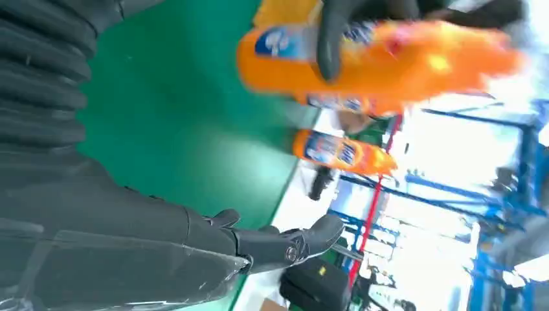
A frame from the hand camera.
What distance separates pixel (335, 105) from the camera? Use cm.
Looks like 62.7 cm.
